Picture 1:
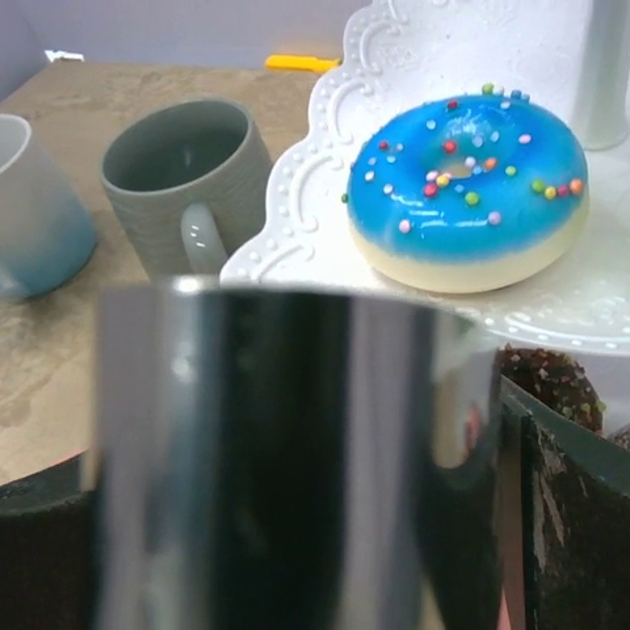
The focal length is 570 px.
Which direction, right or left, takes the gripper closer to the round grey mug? Left.
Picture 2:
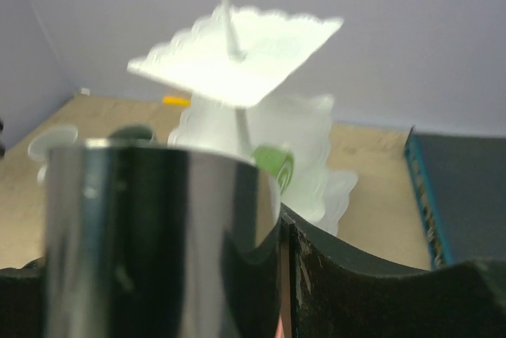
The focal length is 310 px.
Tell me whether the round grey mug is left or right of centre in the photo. Left.
